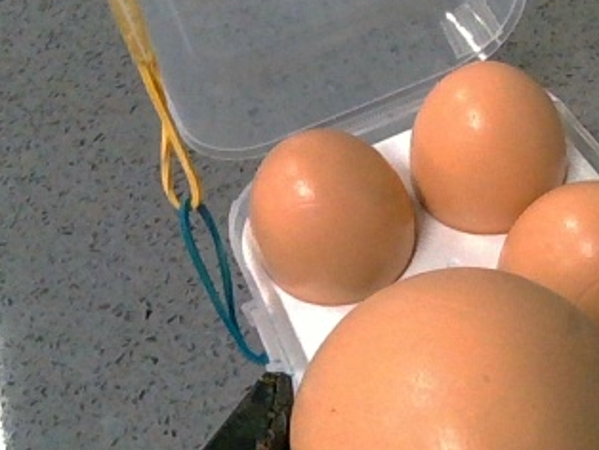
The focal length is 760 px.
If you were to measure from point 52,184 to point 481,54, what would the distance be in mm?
158

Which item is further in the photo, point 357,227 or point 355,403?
point 357,227

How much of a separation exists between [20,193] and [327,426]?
0.227 m

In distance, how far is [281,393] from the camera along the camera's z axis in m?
0.092

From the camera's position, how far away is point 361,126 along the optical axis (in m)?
0.216

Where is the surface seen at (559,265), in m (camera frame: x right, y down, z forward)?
(0.055, 0.009, 0.156)

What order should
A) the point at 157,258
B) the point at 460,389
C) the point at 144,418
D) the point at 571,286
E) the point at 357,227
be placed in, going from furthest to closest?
the point at 157,258 > the point at 144,418 > the point at 357,227 > the point at 571,286 > the point at 460,389

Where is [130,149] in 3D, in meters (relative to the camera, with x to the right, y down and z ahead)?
(-0.061, -0.027, 0.284)

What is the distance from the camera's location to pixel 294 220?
0.574 ft

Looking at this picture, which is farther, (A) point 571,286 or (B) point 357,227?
(B) point 357,227

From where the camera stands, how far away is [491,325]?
0.079m

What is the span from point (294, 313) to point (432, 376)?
109mm

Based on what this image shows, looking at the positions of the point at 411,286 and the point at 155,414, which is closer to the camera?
the point at 411,286

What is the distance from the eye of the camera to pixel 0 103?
0.315 meters

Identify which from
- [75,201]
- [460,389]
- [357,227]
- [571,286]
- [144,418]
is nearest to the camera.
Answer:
[460,389]

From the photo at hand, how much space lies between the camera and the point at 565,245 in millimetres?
156

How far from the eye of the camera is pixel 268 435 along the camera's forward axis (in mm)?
83

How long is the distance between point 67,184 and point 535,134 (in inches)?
6.69

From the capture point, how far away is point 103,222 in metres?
0.264

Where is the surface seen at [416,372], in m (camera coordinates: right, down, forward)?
(0.012, 0.015, 0.077)

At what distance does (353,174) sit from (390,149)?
0.037 m

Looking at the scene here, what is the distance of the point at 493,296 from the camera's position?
82mm
